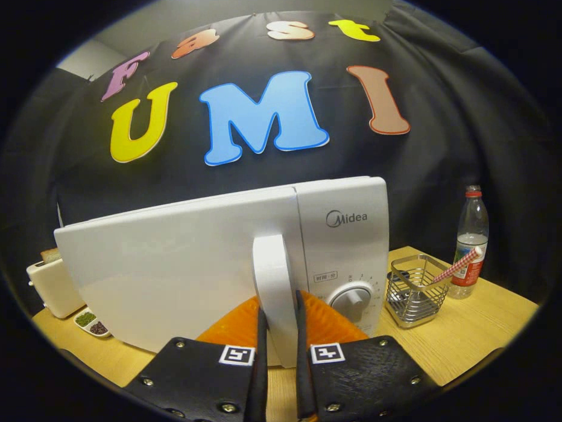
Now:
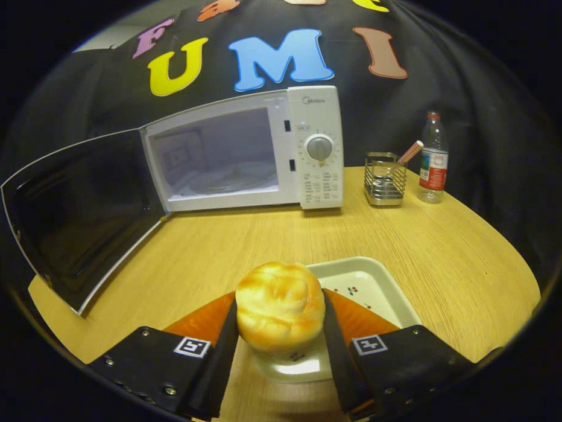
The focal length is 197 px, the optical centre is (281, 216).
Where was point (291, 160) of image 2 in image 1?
hidden
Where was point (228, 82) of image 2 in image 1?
[197, 151]
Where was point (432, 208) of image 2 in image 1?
[466, 305]
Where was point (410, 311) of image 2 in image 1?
out of view
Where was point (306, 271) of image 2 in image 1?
out of view
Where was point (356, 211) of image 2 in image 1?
hidden
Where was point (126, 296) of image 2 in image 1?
out of view
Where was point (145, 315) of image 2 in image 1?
out of view
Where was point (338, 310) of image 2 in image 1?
out of view
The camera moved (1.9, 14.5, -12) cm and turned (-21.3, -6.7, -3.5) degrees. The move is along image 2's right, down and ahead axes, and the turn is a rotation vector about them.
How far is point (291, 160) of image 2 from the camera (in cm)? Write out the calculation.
In image 1: hidden, so can't triangulate
Depth by eye: about 30.1 cm
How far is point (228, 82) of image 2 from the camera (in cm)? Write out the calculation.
In image 1: (197, 151)
Lens distortion: too large to triangulate
Depth by eye: about 50.6 cm
